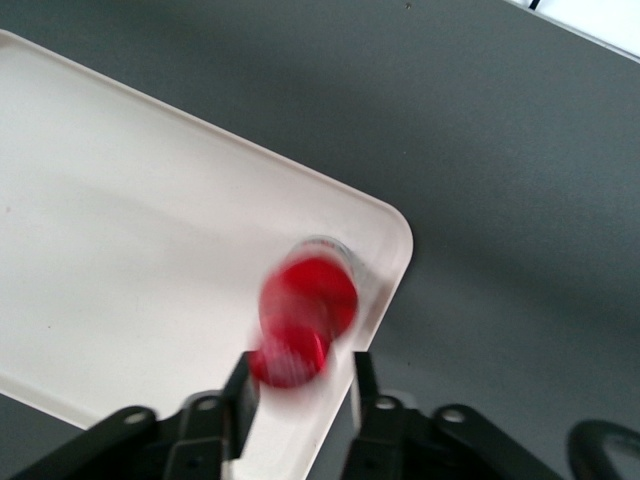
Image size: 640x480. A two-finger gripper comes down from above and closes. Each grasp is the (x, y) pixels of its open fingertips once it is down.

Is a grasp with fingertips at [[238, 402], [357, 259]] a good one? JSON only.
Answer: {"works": true}

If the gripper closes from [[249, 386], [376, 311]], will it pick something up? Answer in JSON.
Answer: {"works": true}

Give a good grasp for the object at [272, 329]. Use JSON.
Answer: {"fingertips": [[236, 305], [363, 327]]}

